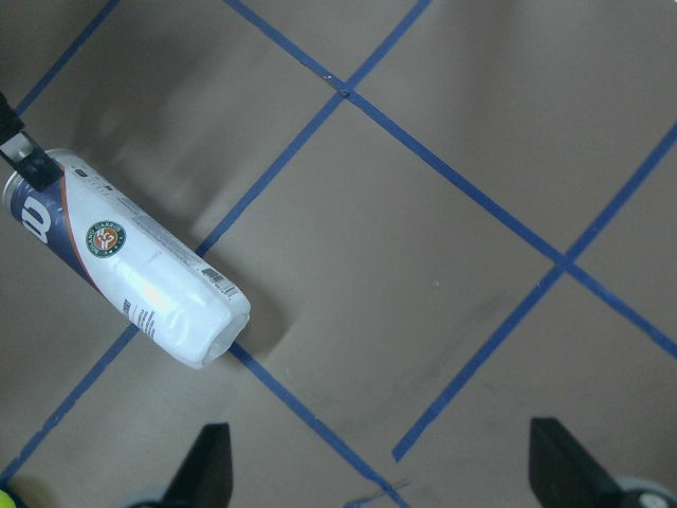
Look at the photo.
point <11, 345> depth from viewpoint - 45.6 centimetres
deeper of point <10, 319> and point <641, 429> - Point <10, 319>
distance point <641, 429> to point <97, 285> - 44.1 centimetres
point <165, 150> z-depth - 46.0 centimetres
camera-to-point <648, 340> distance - 39.2 centimetres
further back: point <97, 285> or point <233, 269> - Point <233, 269>
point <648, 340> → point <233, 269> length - 35.0 centimetres
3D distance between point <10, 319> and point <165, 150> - 21.5 centimetres
